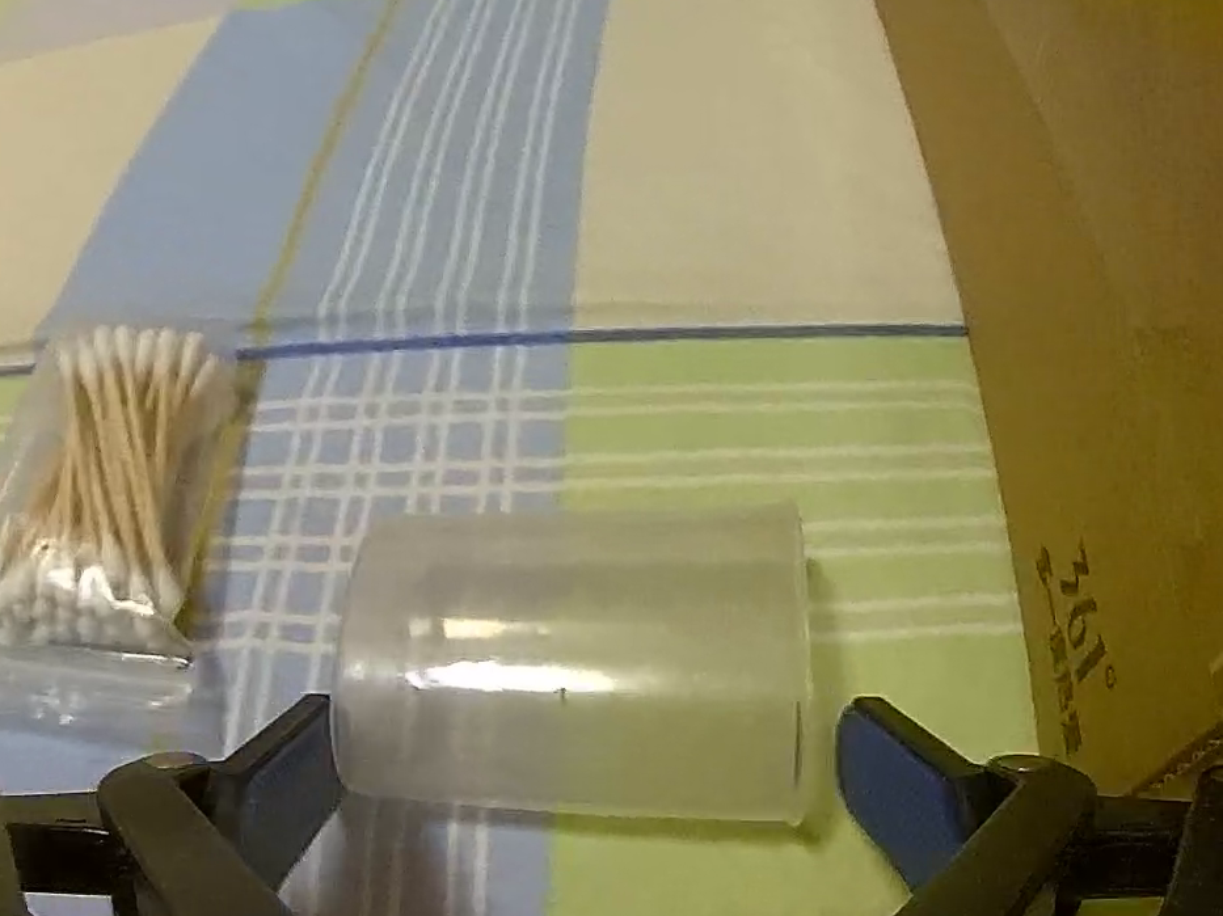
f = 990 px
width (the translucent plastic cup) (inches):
1.7
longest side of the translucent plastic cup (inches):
2.5
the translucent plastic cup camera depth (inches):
5.1
